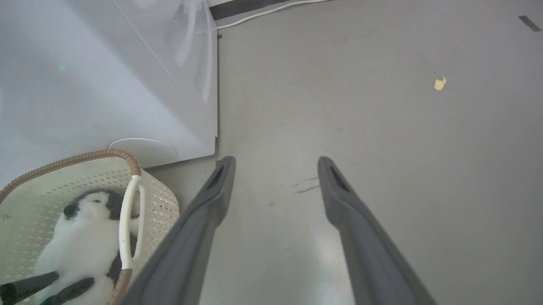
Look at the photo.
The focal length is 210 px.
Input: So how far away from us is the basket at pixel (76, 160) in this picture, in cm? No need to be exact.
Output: 32 centimetres
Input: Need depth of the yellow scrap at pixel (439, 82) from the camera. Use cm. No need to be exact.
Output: 44 centimetres
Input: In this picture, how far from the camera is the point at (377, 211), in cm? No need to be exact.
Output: 35 centimetres
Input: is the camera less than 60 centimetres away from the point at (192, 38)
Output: Yep
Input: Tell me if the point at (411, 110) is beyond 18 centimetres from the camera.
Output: Yep
